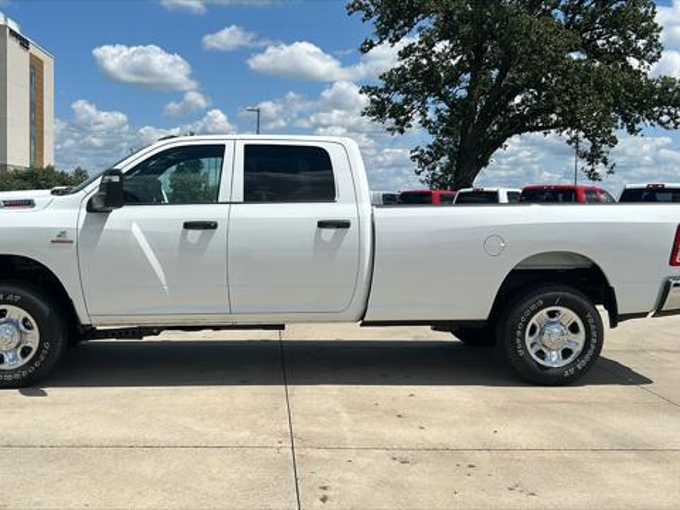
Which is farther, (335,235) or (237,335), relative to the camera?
(237,335)

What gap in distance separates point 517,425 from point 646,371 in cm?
246

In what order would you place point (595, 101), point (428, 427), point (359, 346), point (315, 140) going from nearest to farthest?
1. point (428, 427)
2. point (315, 140)
3. point (359, 346)
4. point (595, 101)

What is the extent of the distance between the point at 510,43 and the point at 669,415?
81.9 feet

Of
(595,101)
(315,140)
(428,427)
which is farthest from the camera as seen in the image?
(595,101)

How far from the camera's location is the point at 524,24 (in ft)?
92.2

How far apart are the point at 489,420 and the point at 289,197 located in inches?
89.9

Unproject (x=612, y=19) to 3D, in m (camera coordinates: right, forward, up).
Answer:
(11.22, 31.26, 9.73)

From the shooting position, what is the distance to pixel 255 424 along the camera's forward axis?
5.02 meters

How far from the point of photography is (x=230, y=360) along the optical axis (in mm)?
6926

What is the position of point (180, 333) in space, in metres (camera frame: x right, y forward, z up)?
(-1.79, 8.23, -0.89)

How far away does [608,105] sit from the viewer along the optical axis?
94.0 feet

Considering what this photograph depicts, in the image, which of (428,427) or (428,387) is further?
(428,387)

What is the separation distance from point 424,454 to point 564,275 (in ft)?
8.64

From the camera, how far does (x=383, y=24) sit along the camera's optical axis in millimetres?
32128

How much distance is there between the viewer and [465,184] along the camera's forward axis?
3318 cm

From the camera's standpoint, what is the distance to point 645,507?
3.97 metres

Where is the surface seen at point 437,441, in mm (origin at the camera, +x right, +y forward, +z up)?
(625, 4833, -1205)

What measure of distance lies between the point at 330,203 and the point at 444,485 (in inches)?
101

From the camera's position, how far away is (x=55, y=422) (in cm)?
492

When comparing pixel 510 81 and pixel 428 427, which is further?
pixel 510 81

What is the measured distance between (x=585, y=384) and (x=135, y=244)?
3.95m

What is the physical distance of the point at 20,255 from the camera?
5543 mm
